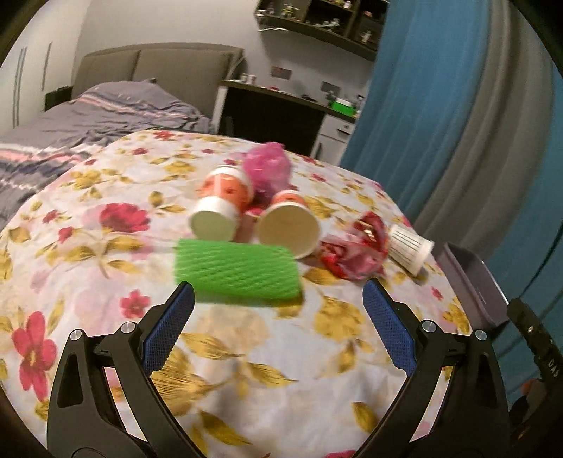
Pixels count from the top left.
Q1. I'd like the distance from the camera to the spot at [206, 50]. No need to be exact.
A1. 1.22 m

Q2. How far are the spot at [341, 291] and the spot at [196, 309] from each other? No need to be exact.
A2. 0.17 m

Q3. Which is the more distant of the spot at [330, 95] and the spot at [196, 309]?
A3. the spot at [330, 95]

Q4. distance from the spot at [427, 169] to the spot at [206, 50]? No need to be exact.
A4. 1.74 m

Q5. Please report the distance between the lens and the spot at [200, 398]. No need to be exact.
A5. 0.11 m

